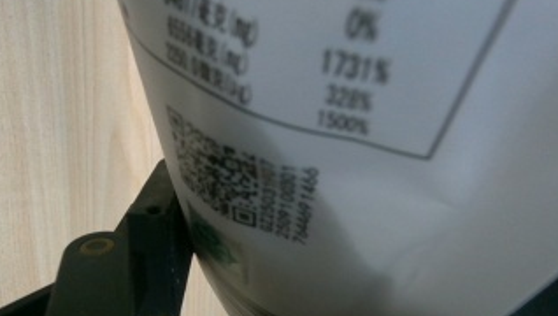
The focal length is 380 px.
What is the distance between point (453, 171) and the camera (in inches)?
1.91

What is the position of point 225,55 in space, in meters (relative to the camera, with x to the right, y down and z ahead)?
(-0.007, -0.012, 0.046)

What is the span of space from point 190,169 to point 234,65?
23 millimetres

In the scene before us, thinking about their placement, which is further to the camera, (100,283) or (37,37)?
(37,37)

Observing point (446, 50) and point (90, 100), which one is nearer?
point (446, 50)

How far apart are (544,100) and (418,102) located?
0.012 meters

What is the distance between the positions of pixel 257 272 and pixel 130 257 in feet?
0.078

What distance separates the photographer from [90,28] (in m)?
0.173

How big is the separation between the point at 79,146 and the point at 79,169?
1.2 cm

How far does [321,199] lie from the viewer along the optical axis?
2.16 inches

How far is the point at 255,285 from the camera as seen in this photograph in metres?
0.073

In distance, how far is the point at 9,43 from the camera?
0.138 metres

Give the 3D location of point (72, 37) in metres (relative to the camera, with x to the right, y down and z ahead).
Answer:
(-0.094, -0.055, 0.165)

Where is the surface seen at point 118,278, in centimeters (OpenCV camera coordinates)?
(-2.7, 2.0, 6.2)

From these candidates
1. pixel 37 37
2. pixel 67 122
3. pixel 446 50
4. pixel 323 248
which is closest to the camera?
pixel 446 50

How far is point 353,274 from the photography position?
2.50 inches

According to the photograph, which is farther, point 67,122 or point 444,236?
point 67,122

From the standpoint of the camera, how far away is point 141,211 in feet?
0.248

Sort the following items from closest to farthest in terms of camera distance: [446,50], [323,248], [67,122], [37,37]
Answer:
[446,50] < [323,248] < [37,37] < [67,122]

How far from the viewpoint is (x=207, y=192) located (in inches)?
2.46

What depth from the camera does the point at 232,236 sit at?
0.066 meters

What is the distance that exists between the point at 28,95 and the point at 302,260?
0.476ft
